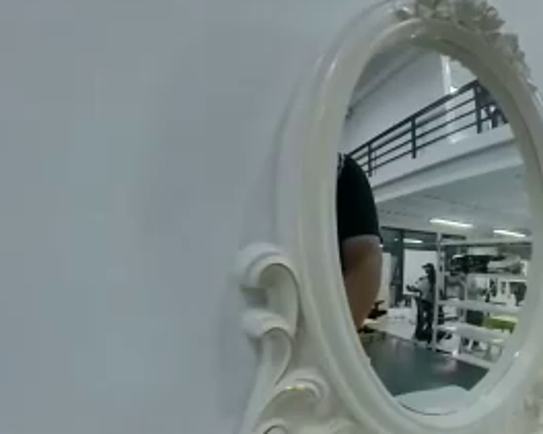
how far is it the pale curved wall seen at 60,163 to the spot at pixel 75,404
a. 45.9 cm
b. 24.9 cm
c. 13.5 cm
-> b
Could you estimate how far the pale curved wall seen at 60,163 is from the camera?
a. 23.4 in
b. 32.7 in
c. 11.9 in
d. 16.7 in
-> c
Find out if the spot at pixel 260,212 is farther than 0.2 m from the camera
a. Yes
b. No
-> a
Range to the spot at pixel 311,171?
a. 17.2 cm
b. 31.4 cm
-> b
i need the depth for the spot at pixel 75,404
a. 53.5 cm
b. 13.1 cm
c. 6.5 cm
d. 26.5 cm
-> d
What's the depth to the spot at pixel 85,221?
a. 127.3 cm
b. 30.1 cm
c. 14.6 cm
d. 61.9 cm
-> b
